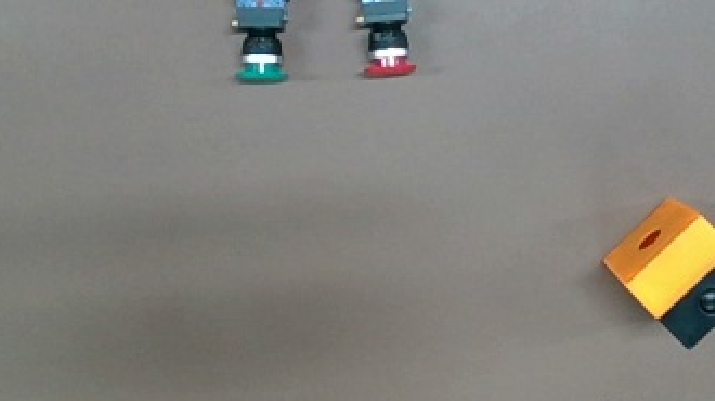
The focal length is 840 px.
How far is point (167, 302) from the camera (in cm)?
65.6
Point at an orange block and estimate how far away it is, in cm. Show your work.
Pixel: (674, 246)
Endpoints: (629, 291), (704, 220)
Apparent size = sqrt((704 - 629)^2 + (291 - 220)^2) = 103 px
Real size: about 7.1 cm
Depth = focal length * real size / apparent size = 840 * 7.1 / 103 = 57.9 cm
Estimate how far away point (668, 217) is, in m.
0.614
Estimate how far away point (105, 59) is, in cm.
64.1
